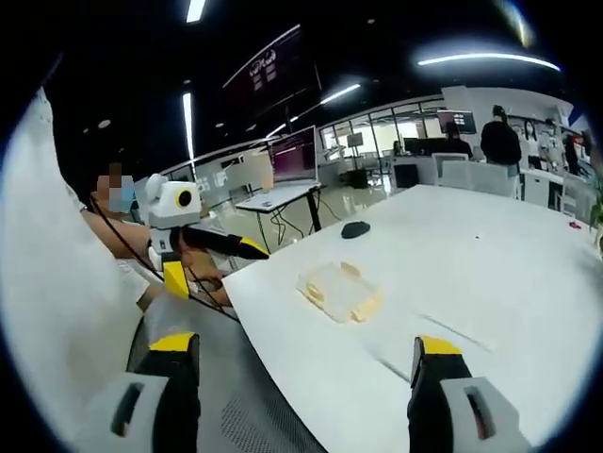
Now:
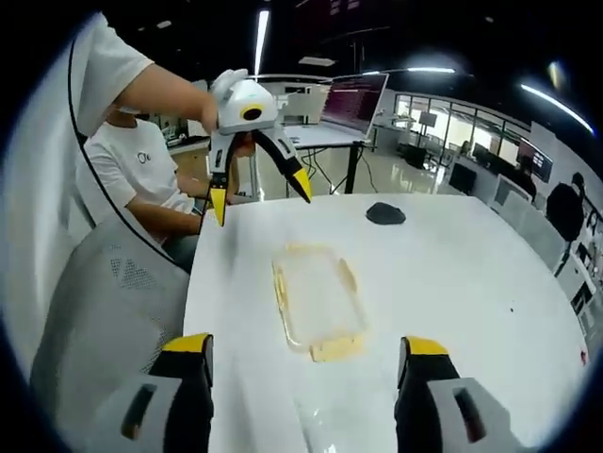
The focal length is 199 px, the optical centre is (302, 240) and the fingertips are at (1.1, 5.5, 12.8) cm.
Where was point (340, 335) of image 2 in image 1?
[364, 299]
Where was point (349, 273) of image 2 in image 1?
[350, 267]
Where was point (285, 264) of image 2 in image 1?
[310, 280]
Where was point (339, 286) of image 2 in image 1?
[348, 278]
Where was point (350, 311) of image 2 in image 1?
[362, 287]
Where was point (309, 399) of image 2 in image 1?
[369, 342]
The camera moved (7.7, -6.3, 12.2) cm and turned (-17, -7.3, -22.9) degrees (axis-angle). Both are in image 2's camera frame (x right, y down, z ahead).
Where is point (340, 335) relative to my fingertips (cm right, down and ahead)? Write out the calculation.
Match in image 1: (364, 299)
Lens distortion: small
Without the rotation = (364, 299) rotated by (17, 7.3, 22.9) degrees = (372, 265)
Shift in y = 265 - 335 = -70 px
Pixels from centre = 265 - 240 = 25 px
Depth = (focal length * move down - pixels from centre * move ahead) / shift = (199 * (-6.3) - 25 * 12.2) / (-70) = (-1253.7 - 305) / (-70) = -1558.7 / (-70) = 22.3 cm
Right of the camera ≈ 4.7 cm
Down from the camera ≈ 11.7 cm
From the fingertips = (right, down, depth) - fingertips = (4.7, 11.7, 22.3) - (1.1, 5.5, 12.8) = (3.6, 6.2, 9.5) cm
Between the fingers? no
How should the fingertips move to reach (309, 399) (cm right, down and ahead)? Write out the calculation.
Match in image 1: (369, 342)
Lens distortion: too large to triangulate
Depth by eye ≈ 16.6 cm
Right of the camera ≈ 0.8 cm
Down from the camera ≈ 17.3 cm
From the fingertips = (right, down, depth) - fingertips = (0.8, 17.3, 16.6) - (1.1, 5.5, 12.8) = (-0.3, 11.8, 3.8) cm
Between the fingers? no
